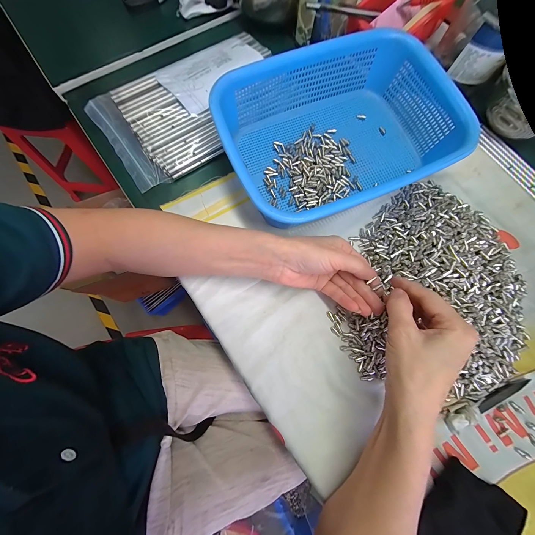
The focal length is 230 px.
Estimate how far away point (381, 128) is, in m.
0.25
